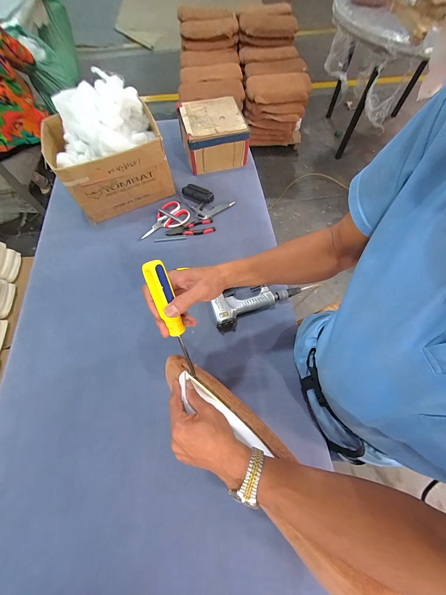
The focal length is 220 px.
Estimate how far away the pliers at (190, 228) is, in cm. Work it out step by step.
Opposite edges: (165, 233), (212, 225)
Actual span across the line of sight ≈ 15.4 cm
Span in pixels = √((212 − 165)² + (233 − 225)²) = 48 px
Depth = focal length × actual span ÷ span in pixels = 220 × 15.4 ÷ 48 = 70.6 cm
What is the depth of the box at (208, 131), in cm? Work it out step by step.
Opposite edges: (208, 99), (220, 171)
Actual span across the line of sight ≈ 26.2 cm
Span in pixels = √((220 − 208)² + (171 − 99)²) = 73 px
Depth = focal length × actual span ÷ span in pixels = 220 × 26.2 ÷ 73 = 79.0 cm
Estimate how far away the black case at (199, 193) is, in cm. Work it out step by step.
Opposite edges: (182, 188), (213, 200)
Actual span across the line of sight ≈ 11.6 cm
Span in pixels = √((213 − 182)² + (200 − 188)²) = 33 px
Depth = focal length × actual span ÷ span in pixels = 220 × 11.6 ÷ 33 = 77.3 cm
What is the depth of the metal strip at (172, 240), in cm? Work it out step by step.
Opposite edges: (154, 240), (186, 238)
Actual span across the line of sight ≈ 10.4 cm
Span in pixels = √((186 − 154)² + (240 − 238)²) = 32 px
Depth = focal length × actual span ÷ span in pixels = 220 × 10.4 ÷ 32 = 71.5 cm
